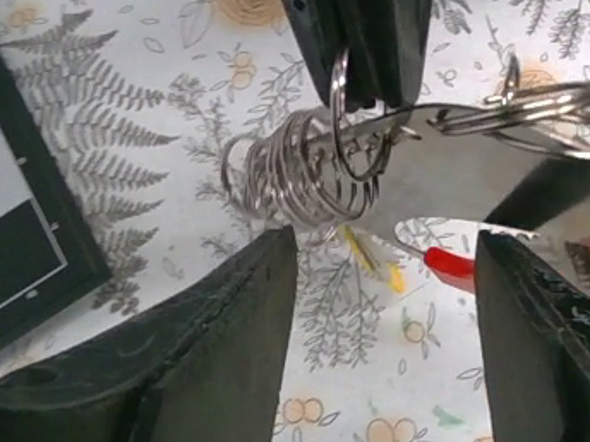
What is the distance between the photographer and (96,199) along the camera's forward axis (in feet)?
1.151

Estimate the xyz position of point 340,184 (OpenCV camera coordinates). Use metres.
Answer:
(0.008, -0.006, 0.123)

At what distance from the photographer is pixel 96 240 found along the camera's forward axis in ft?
1.065

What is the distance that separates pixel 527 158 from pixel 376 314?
0.686ft

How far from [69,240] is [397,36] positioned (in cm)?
25.5

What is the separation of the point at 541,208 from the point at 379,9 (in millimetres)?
43

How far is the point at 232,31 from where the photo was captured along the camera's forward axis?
355mm

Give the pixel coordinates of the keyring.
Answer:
[463, 177]

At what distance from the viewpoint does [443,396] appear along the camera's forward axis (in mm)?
297

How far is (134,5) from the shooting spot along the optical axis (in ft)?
1.214

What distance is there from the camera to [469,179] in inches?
4.53

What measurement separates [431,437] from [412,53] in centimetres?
22.3

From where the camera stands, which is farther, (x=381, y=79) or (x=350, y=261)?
(x=350, y=261)

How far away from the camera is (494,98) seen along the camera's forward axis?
0.318 meters

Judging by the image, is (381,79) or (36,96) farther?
(36,96)

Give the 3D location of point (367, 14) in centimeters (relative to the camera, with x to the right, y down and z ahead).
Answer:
(1.0, -2.7, 9.6)

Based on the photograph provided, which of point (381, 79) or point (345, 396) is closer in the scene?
point (381, 79)

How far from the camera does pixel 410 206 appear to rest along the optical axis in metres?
0.127
